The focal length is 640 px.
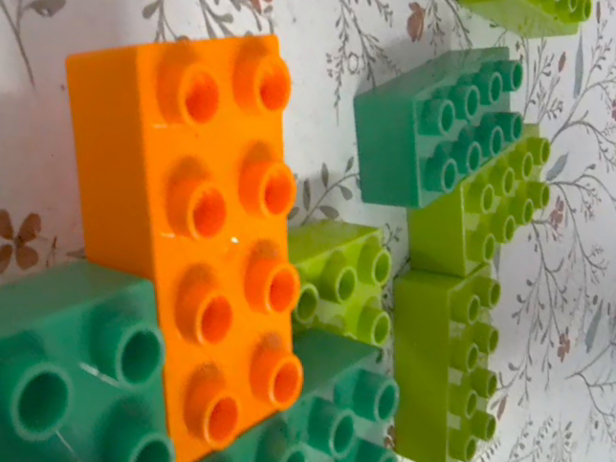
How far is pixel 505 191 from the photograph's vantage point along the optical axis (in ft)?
0.747

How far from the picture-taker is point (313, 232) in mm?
170

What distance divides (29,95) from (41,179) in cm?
1.5

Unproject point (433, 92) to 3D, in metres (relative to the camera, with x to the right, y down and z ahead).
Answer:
(0.032, -0.036, 0.192)

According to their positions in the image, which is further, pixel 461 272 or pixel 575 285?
pixel 575 285

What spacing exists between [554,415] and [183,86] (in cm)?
34.3

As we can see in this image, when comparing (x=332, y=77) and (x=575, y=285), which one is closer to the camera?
(x=332, y=77)

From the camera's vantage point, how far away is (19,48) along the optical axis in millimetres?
105

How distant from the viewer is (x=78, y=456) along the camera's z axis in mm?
80

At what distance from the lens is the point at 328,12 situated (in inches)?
6.99

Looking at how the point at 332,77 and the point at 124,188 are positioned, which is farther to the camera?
the point at 332,77

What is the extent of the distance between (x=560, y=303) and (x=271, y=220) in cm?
28.9

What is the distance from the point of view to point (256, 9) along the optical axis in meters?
0.155

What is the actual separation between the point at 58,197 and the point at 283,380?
0.171 feet

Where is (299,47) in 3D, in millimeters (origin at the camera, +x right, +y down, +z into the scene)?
(-4, -44, 169)

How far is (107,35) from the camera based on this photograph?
120mm

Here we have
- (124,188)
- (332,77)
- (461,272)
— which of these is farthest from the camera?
(461,272)

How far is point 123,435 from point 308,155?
0.106 metres

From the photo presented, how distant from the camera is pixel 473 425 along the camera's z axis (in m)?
0.238

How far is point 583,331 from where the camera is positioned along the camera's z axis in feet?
1.331

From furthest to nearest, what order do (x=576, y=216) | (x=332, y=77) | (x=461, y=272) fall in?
(x=576, y=216) → (x=461, y=272) → (x=332, y=77)

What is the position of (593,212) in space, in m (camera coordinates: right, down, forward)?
(0.147, -0.009, 0.395)
